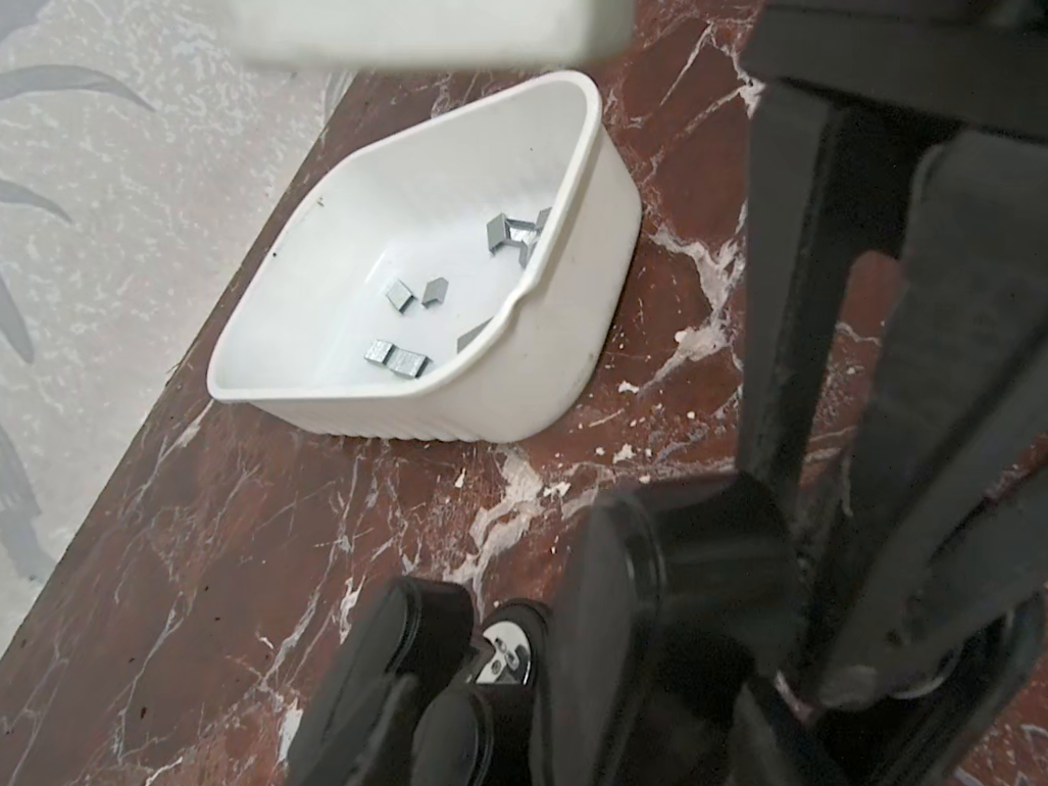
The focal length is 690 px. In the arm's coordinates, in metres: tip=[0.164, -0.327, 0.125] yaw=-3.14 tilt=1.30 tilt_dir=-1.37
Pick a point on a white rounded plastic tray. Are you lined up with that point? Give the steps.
White rounded plastic tray: pixel (515, 153)
Going straight down, the gripper lands at: (584, 729)
Error right in the picture ≈ -0.084 m
Error up in the picture ≈ 0.295 m
Picture right, in the arm's axes = (cos(yaw), sin(yaw)) = (cos(-3.14), sin(-3.14)) = (-1.000, -0.002)
Picture up, in the arm's axes = (-sin(yaw), cos(yaw)) = (0.002, -1.000)
Move = error right × picture right + error up × picture up = -0.084 × (-1.000, -0.002) + 0.295 × (0.002, -1.000) = (0.085, -0.295) m
Target = tip + move = (0.164, -0.327) + (0.085, -0.295) = (0.249, -0.622) m
Distance to move = √(0.085² + (-0.295)²) = 0.307 m
Lined up (within 0.02 m)? 0.307 ≥ 0.02, so no
